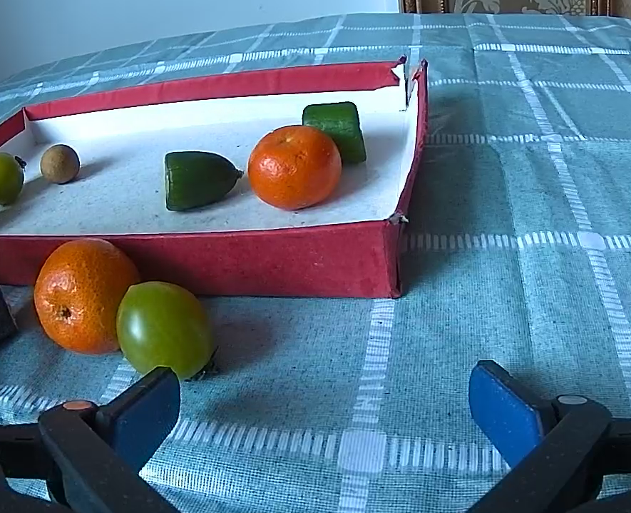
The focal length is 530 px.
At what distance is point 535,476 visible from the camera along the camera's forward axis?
66mm

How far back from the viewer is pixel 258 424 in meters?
0.159

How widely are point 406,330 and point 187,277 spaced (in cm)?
8.6

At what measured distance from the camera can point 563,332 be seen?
171 millimetres

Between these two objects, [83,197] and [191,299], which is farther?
[83,197]

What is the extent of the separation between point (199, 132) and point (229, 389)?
8.86 inches

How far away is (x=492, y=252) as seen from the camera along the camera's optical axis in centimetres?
21.2

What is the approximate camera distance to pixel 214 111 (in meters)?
0.358

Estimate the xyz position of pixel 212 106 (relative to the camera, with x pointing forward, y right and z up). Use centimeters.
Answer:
(35.7, -7.2, 10.4)

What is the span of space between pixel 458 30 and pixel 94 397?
1.662 ft

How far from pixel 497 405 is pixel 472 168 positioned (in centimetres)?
18.4

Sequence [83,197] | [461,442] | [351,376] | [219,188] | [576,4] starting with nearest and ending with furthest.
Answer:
[461,442] → [351,376] → [219,188] → [83,197] → [576,4]

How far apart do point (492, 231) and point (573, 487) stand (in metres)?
0.169

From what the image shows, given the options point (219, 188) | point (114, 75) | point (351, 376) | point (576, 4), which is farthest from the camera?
point (576, 4)

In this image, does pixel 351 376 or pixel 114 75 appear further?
pixel 114 75

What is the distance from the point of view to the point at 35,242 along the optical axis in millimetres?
207

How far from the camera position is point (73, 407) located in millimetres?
91

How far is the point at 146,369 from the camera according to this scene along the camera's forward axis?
16.4 cm

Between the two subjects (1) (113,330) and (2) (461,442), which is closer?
(2) (461,442)

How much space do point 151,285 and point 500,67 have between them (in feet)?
1.162

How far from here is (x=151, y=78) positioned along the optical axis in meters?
0.509

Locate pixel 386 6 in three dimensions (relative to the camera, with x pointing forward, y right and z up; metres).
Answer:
(0.860, 0.123, 0.440)

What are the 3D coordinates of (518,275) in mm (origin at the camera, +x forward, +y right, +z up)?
(199, 80, -7)
